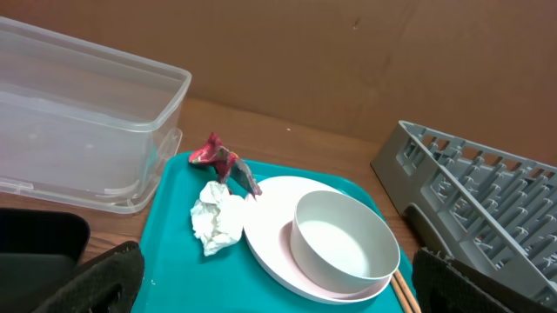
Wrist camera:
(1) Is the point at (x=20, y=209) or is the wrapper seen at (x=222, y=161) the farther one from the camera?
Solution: the wrapper seen at (x=222, y=161)
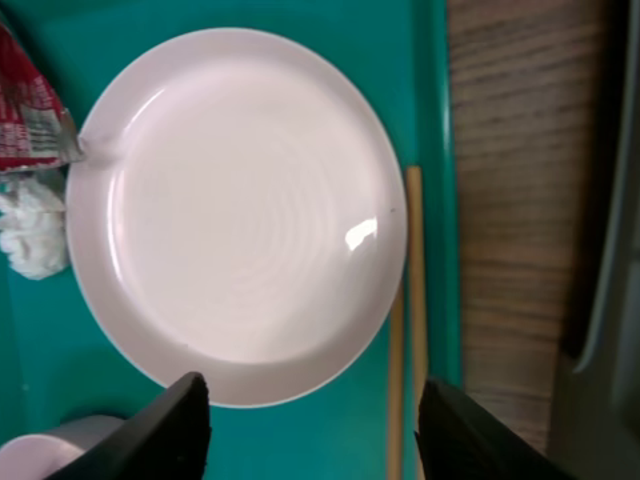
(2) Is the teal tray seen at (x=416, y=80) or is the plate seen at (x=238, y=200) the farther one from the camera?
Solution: the plate
